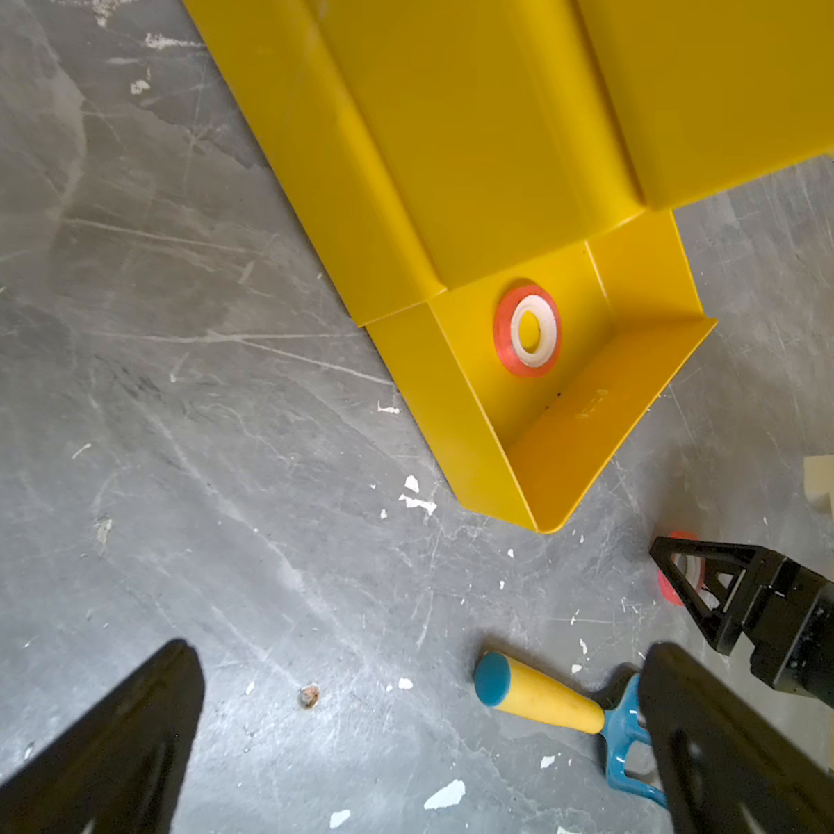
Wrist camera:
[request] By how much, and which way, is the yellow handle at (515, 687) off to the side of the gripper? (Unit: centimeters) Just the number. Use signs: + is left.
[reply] -5.4
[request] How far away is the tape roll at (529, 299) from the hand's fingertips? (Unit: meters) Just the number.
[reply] 0.228
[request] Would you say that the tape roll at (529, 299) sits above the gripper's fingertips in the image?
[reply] yes
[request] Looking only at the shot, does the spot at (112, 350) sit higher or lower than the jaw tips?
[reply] higher
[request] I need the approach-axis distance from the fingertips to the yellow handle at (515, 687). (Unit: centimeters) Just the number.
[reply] 9.7
